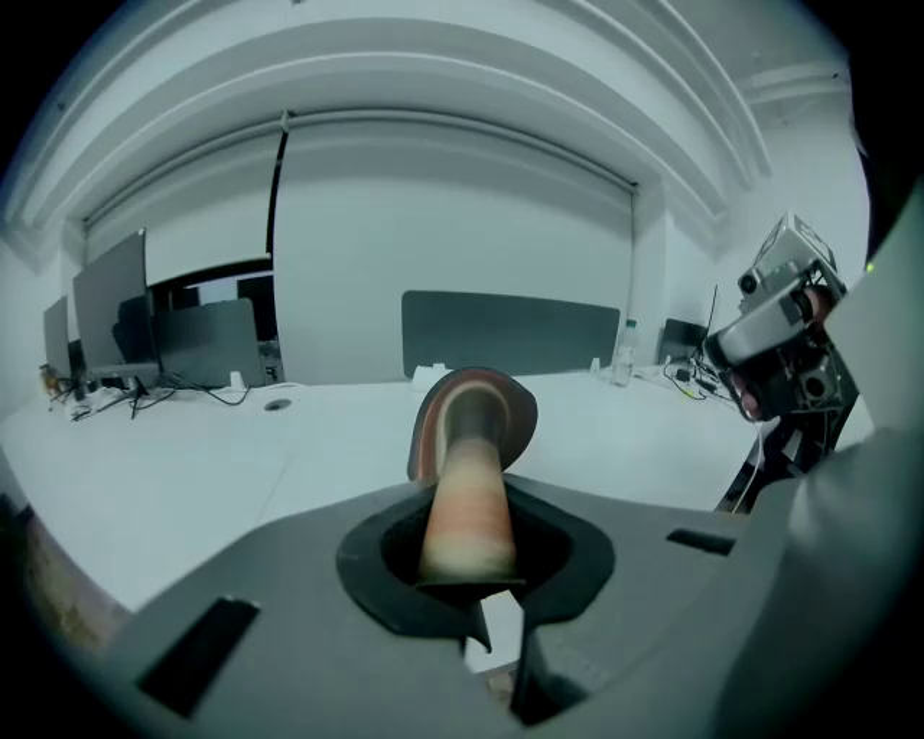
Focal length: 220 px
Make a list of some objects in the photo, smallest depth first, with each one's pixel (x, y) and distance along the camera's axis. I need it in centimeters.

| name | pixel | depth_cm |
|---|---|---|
| clear plastic bottle | [627, 344] | 60.5 |
| grey desk divider panel | [506, 334] | 63.5 |

